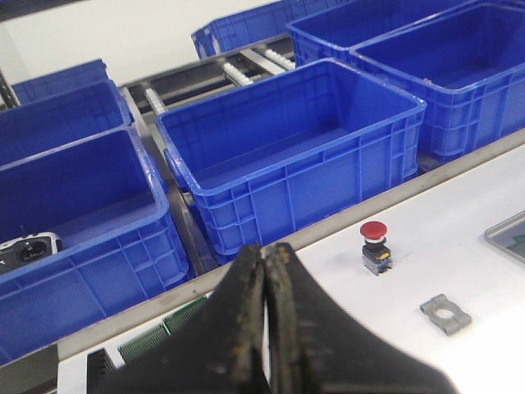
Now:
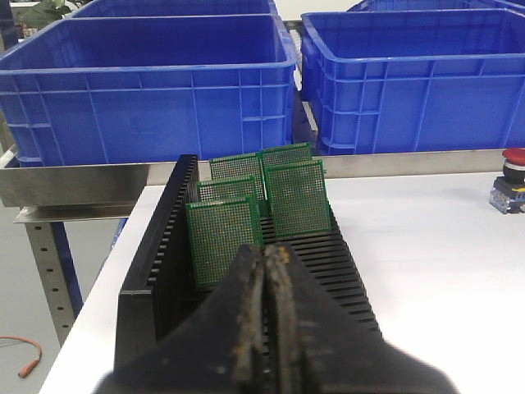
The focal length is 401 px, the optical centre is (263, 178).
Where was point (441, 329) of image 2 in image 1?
out of view
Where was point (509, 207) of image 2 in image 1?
[379, 269]
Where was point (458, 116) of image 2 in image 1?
[319, 192]
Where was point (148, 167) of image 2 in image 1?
[55, 346]
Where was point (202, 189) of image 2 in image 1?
out of view
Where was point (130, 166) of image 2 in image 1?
[35, 354]
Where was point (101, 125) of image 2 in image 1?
out of view
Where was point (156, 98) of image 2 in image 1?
[40, 290]
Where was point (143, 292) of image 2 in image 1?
out of view
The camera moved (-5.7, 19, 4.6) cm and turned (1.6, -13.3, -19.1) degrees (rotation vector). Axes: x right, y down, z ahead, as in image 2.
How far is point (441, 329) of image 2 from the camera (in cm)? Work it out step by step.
Match in image 1: out of view, so can't triangulate
Depth ~ 34.3 cm
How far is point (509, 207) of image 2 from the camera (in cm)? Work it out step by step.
Match in image 1: (379, 269)
Lens distortion: small
Corrected for the turn = (379, 269) rotated by (-1.6, 13.3, 19.1) degrees = (445, 342)
Disparity in y = 342 - 207 = 135 px
Pixels from centre = 342 - 178 = 164 px
Depth = (focal length * move down - pixels from centre * move ahead) / disparity = (401 * 19 - 164 * 4.6) / 135 = (7619 - 754.4) / 135 = 6864.6 / 135 = 50.8 cm
